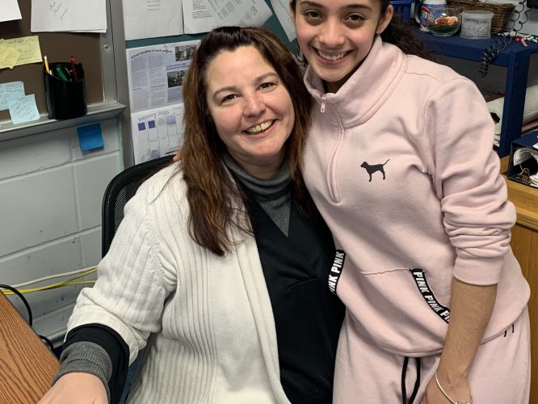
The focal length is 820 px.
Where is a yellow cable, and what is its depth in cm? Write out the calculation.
Position in the image: (59, 284)
Opposite edges: (5, 293), (97, 270)
Size in the image = sqrt((97 - 5)^2 + (293 - 270)^2) = 95 px
Real size ≈ 25.6 cm
Distance from the camera = focal length * real size / size in the image = 820 * 25.6 / 95 = 221.0 cm
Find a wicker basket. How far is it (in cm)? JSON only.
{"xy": [481, 5], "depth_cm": 211.7}
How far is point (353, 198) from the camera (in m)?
1.467
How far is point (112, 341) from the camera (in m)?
1.416
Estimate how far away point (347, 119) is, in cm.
148.7
